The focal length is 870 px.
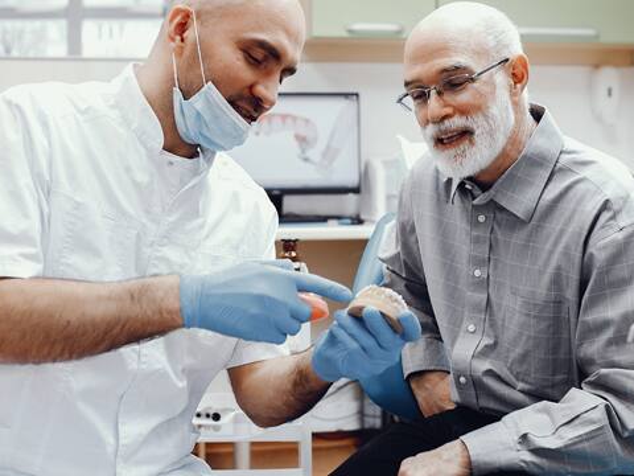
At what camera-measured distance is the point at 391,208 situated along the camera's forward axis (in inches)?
125

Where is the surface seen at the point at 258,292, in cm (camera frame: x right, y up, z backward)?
(-8, -7, -115)

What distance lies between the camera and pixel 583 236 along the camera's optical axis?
1.38 m

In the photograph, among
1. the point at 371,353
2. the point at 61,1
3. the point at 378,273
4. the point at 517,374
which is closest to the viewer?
the point at 371,353

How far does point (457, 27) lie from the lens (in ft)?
4.97

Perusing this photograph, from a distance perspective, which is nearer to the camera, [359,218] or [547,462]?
[547,462]

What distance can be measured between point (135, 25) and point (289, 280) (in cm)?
233

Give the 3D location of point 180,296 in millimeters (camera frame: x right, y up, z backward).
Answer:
(-179, -77, -1144)

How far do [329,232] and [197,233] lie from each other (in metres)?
1.47

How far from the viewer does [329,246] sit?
3341 mm

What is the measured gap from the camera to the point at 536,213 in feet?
4.77

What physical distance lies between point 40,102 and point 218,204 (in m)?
0.33

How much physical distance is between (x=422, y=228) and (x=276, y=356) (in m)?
0.39

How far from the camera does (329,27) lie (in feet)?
10.0

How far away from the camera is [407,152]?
102 inches

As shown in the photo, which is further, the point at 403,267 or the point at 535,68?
the point at 535,68

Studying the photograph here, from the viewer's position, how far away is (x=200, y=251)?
1401 mm

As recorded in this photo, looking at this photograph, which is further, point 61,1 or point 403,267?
point 61,1

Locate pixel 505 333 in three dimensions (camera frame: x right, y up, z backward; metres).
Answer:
(0.32, -0.16, -1.48)

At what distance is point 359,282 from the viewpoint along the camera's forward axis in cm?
183

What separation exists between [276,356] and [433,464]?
12.5 inches

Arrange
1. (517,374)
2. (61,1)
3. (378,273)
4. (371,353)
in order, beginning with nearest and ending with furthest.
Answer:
(371,353)
(517,374)
(378,273)
(61,1)

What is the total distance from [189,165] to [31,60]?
1.88 m
